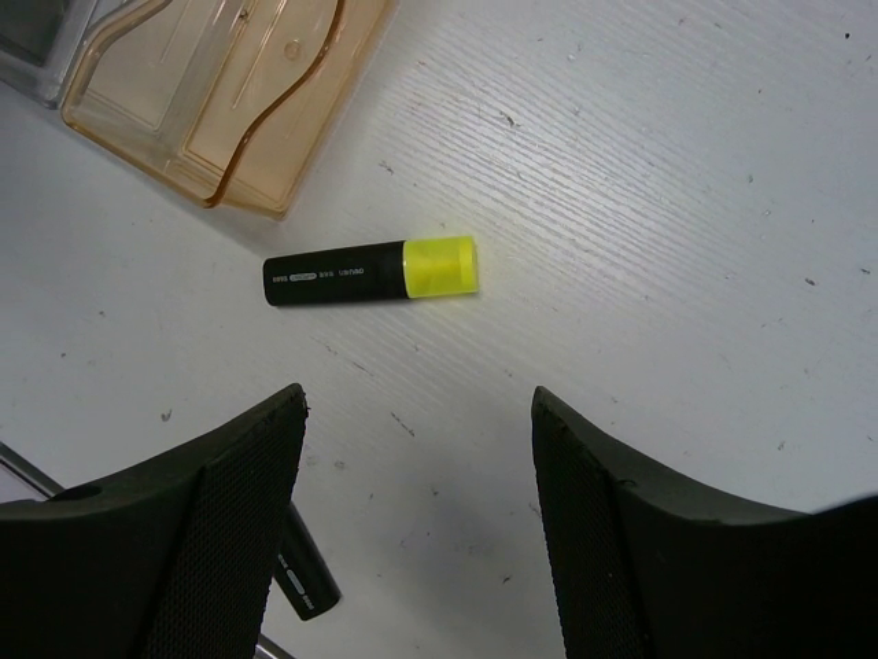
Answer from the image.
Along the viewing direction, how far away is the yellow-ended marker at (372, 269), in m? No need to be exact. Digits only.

0.25

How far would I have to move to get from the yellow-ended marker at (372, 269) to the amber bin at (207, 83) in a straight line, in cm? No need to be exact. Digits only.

14

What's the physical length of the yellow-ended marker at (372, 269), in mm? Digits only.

105

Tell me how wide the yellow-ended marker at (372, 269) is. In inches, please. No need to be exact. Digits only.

1

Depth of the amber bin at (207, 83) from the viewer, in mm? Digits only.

274

